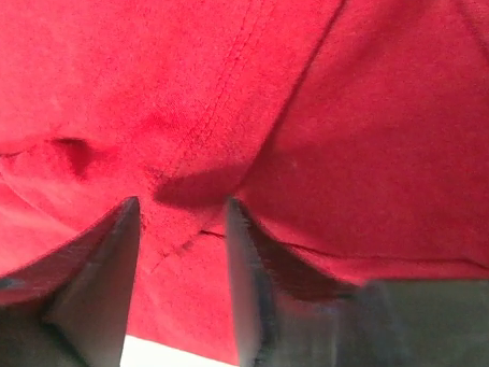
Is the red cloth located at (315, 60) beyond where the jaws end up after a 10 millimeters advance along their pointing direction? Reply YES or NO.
YES

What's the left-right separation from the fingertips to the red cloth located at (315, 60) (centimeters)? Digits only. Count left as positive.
-4.0

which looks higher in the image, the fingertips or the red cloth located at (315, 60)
the red cloth located at (315, 60)

